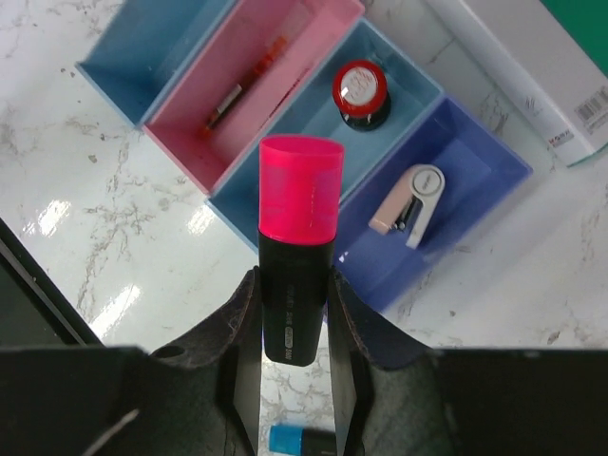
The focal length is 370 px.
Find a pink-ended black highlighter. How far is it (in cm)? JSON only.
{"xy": [300, 166], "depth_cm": 10.7}
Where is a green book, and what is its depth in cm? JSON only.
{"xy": [583, 18], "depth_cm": 23.8}
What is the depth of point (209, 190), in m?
0.28
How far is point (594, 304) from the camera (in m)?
0.29
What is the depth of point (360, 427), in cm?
6.7
